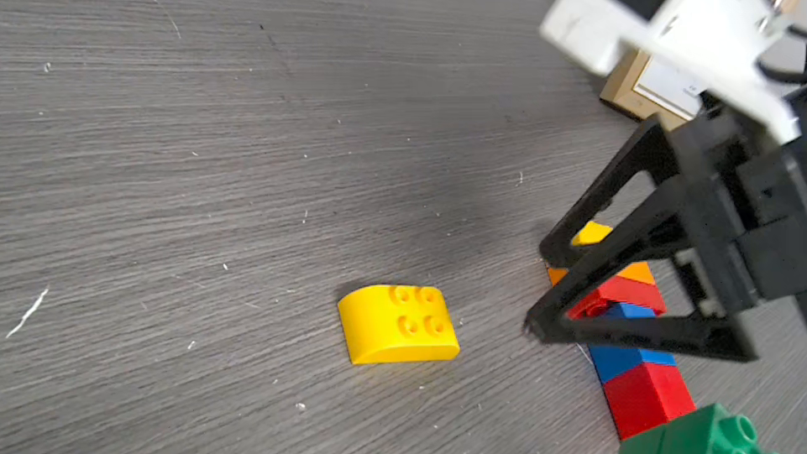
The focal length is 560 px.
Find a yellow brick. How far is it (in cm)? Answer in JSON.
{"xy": [394, 316], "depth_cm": 27.2}
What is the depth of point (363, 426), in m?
0.258
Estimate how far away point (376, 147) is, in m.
0.363
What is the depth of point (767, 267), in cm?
18.6
